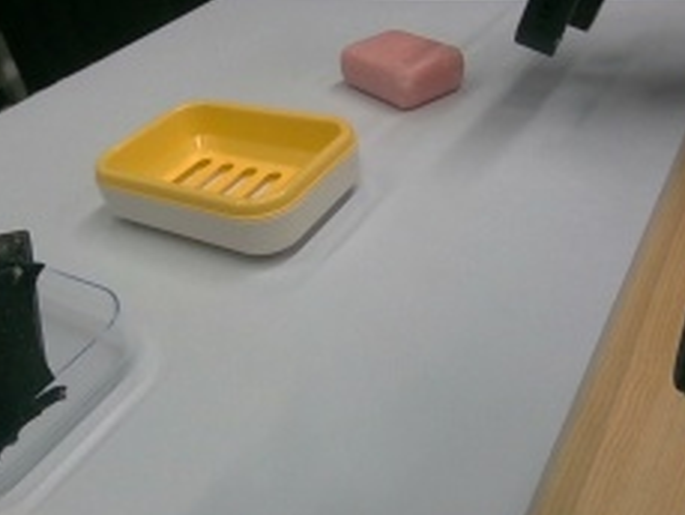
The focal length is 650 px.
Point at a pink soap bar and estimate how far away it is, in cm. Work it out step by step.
Location: (402, 67)
Edges: (346, 51), (456, 88)
Size in pixels = sqrt((456 - 346)^2 + (88 - 51)^2) = 116 px
True size ≈ 8.1 cm
Depth = focal length * true size / size in pixels = 650 * 8.1 / 116 = 45.4 cm
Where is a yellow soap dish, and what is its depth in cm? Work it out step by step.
Location: (231, 175)
Edges: (100, 159), (346, 192)
Size in pixels = sqrt((346 - 100)^2 + (192 - 159)^2) = 248 px
True size ≈ 13.8 cm
Depth = focal length * true size / size in pixels = 650 * 13.8 / 248 = 36.2 cm
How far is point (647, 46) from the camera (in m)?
0.450
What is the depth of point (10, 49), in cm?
192.7
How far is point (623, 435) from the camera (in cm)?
21.6
